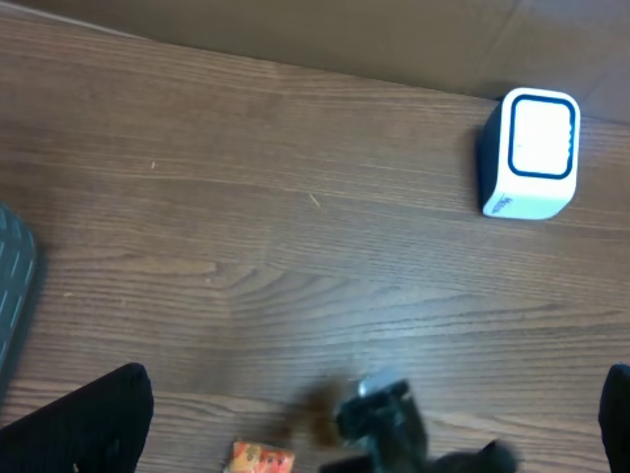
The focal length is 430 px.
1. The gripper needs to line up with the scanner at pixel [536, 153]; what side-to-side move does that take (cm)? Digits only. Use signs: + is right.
17.1
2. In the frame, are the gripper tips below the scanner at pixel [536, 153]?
yes
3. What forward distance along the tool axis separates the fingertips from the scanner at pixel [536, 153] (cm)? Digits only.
36.7
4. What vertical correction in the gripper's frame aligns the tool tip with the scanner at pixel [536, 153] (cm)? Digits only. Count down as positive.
4.3
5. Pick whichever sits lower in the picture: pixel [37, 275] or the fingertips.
the fingertips
